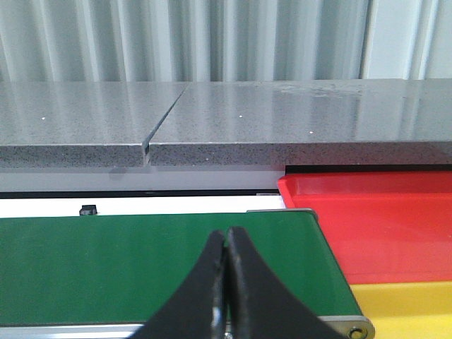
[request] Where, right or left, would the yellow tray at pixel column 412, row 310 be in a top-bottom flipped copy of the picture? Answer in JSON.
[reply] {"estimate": "right"}
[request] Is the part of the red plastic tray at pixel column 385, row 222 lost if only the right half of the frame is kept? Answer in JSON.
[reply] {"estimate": "no"}
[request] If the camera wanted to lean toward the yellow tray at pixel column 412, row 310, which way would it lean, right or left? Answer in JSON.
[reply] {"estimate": "right"}
